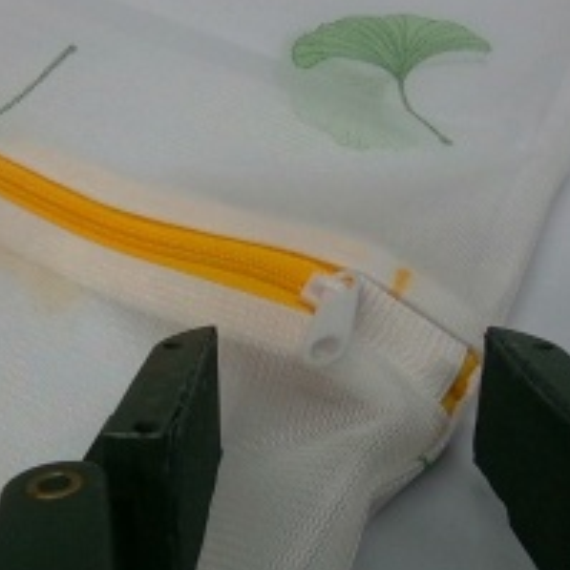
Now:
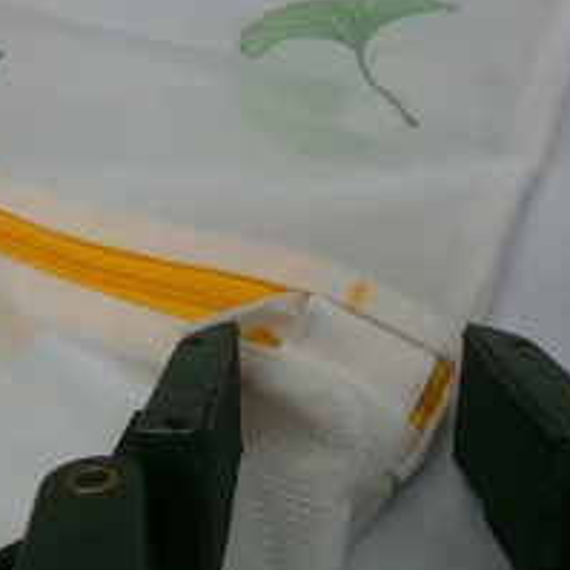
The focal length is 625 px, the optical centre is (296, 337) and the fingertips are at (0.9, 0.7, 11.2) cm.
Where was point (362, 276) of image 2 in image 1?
[403, 261]
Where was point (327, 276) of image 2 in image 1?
[370, 258]
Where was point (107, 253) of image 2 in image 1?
[155, 225]
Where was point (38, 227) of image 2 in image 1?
[89, 199]
